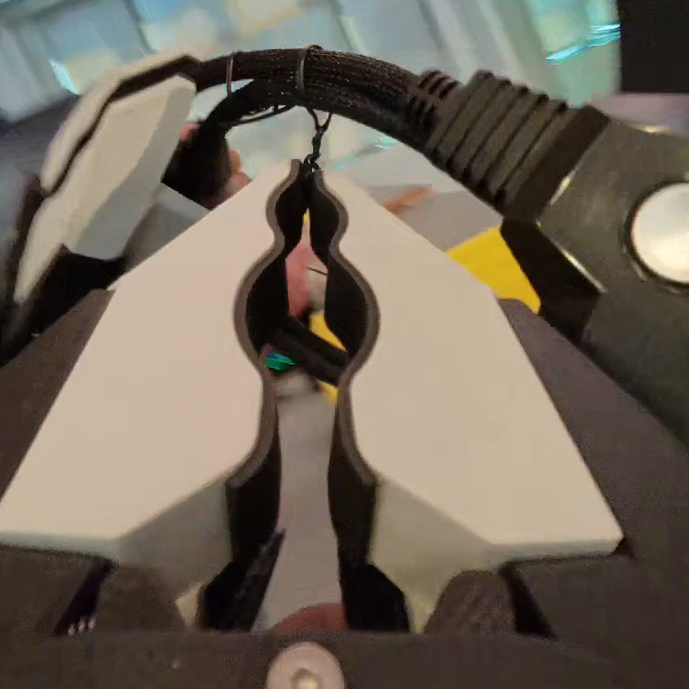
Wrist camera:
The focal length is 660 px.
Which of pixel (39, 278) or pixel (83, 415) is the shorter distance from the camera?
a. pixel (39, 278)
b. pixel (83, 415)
b. pixel (83, 415)
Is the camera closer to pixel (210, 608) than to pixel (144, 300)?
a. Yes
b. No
b. No
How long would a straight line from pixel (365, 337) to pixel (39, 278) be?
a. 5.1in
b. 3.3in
a. 5.1in
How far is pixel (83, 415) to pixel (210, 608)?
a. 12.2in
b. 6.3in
a. 12.2in
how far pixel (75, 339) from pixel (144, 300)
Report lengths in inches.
0.4in
